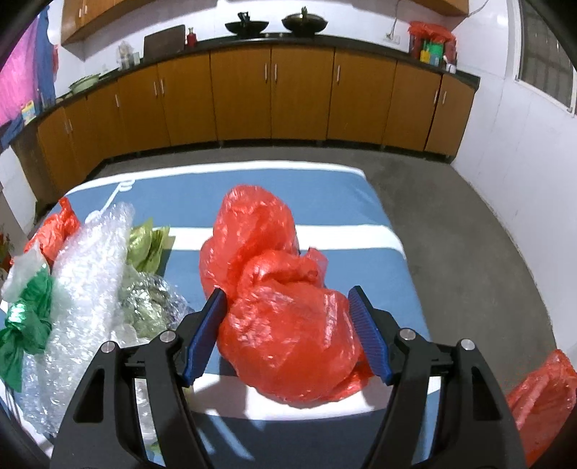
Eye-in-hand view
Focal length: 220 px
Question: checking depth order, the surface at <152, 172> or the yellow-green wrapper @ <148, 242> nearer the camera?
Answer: The yellow-green wrapper @ <148, 242>

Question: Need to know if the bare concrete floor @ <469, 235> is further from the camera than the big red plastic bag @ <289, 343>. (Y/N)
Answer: Y

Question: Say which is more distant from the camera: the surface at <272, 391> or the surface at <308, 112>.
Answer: The surface at <308, 112>

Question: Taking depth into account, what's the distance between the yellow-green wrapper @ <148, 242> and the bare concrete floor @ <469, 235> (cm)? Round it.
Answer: 133 cm

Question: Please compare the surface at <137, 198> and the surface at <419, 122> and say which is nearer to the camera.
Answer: The surface at <137, 198>

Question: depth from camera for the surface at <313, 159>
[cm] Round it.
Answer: 134 cm

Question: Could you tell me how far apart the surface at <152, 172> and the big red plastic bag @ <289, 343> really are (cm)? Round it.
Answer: 32 cm

